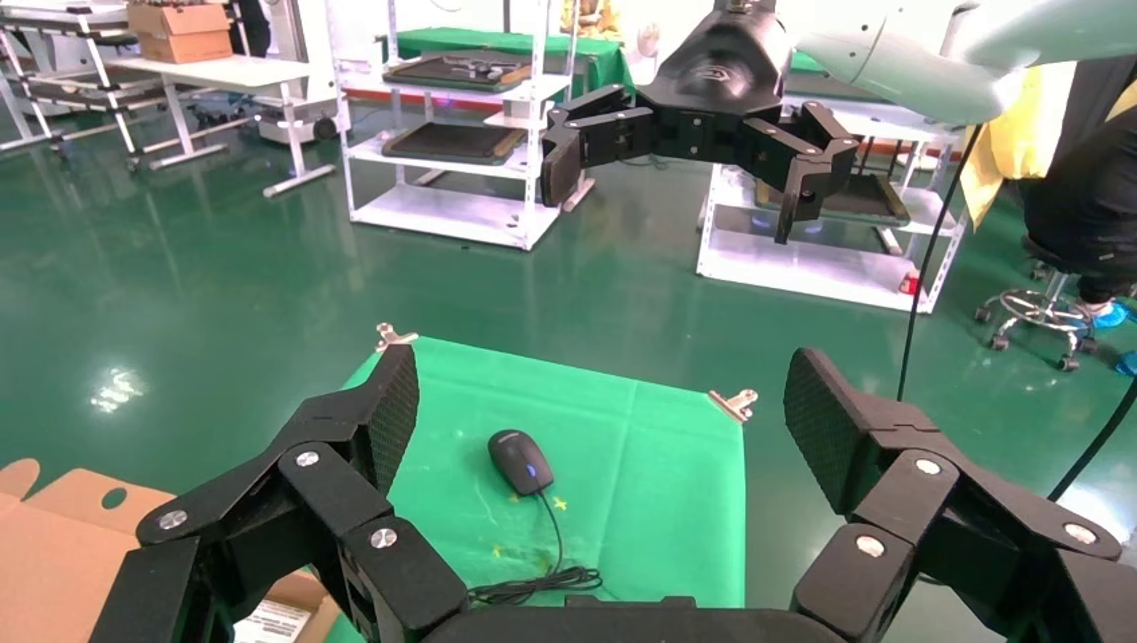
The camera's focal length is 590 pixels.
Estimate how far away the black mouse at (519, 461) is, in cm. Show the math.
Real span ≈ 5.2 cm
Edges: (502, 473), (537, 449)
Span in the image = √((537 − 502)² + (473 − 449)²) = 42 px
Distance = focal length × real span / span in the image = 590 × 5.2 / 42 = 73.0 cm
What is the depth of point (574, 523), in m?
0.677
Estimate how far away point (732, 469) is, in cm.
76.0
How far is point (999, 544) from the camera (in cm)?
9.5
